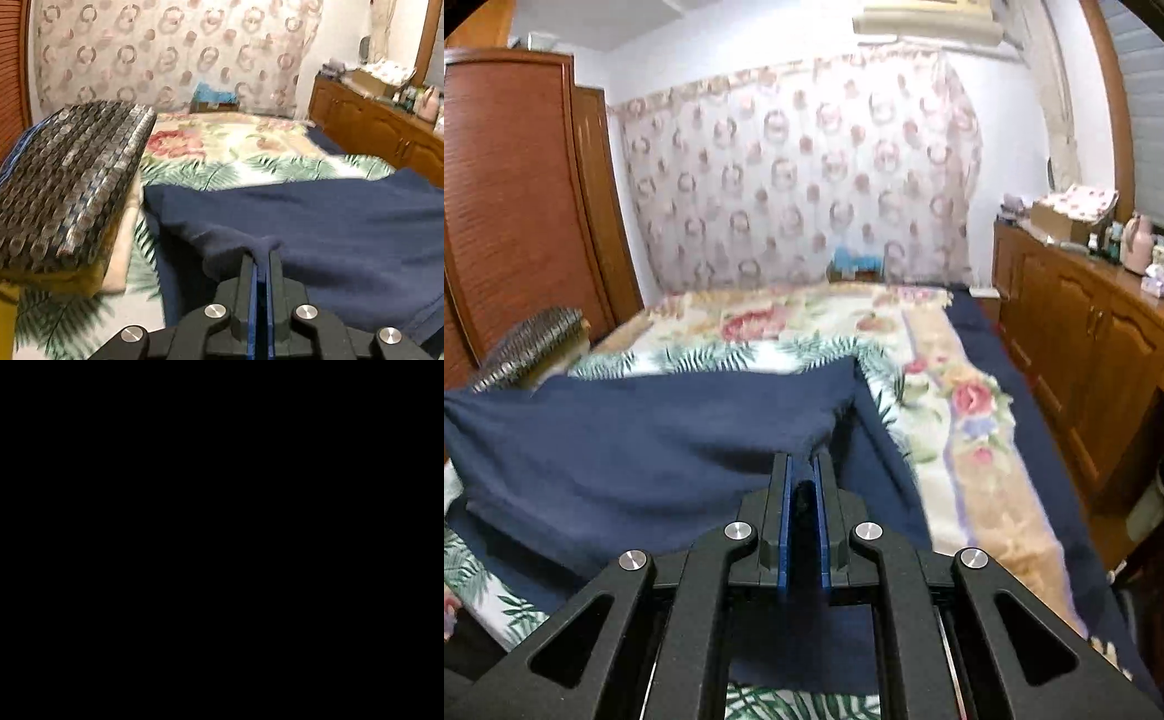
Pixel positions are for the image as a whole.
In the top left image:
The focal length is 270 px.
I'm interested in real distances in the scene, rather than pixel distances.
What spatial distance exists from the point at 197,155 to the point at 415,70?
1.715 m

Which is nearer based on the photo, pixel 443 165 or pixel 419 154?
pixel 443 165

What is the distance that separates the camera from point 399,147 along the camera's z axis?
1.335m

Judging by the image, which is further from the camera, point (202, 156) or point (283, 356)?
point (202, 156)

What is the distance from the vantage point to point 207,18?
1.723 meters

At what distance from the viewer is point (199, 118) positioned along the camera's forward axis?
1.388 metres

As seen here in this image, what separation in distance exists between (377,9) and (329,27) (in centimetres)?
45.7

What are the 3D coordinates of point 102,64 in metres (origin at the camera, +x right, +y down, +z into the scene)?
(-0.915, -0.854, 1.724)

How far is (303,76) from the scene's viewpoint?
81.95 inches

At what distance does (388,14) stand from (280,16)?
2.951 ft

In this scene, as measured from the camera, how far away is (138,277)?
0.250m

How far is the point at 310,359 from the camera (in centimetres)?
5.6

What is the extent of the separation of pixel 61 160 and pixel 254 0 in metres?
1.985

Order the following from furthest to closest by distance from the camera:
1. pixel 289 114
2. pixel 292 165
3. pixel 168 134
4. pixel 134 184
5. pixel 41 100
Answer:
pixel 289 114, pixel 41 100, pixel 168 134, pixel 292 165, pixel 134 184

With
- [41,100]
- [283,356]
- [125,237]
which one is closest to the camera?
[283,356]

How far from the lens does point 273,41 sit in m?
1.878

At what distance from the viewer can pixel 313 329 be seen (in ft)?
0.203

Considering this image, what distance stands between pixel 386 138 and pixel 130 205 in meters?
1.616

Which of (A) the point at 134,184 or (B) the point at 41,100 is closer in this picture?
(A) the point at 134,184

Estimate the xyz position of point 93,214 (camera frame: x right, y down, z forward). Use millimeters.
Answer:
(-113, 29, 215)

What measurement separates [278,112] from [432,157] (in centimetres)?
134.4

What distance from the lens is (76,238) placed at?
18.5 centimetres

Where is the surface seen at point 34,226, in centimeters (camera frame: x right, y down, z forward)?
(-16.3, 3.6, 18.5)
